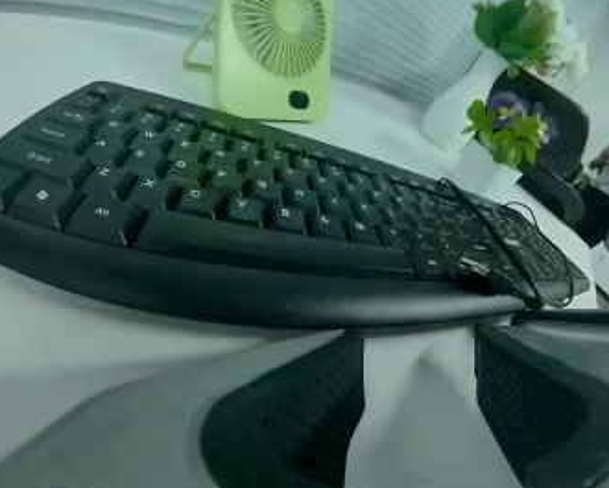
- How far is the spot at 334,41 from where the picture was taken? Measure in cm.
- It's roughly 45.4 cm from the lens.
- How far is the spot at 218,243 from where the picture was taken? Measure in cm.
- It's roughly 10.9 cm from the lens.
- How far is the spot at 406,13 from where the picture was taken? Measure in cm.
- It's roughly 44.5 cm from the lens.
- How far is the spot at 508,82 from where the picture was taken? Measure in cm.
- It's roughly 38.1 cm from the lens.
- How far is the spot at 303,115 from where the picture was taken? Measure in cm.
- It's roughly 26.8 cm from the lens.
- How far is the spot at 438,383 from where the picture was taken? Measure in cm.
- It's roughly 12.5 cm from the lens.
